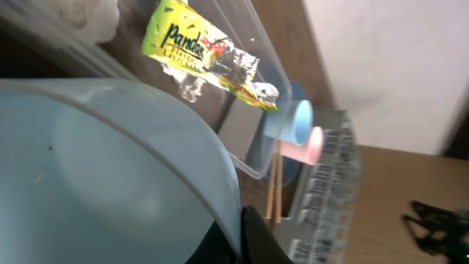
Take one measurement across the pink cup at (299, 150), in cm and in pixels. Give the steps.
Actual size ≈ 8.2 cm
Opposite edges: (287, 156), (323, 141)
Apparent size = √((323 − 287)² + (156 − 141)²) = 39 px
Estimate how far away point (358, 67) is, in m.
0.703
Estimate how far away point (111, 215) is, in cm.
13.7
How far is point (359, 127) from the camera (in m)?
1.012
